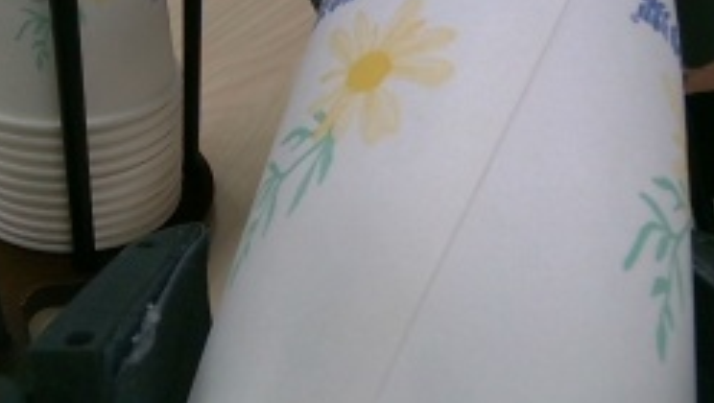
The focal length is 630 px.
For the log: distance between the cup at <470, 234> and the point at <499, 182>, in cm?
0.6
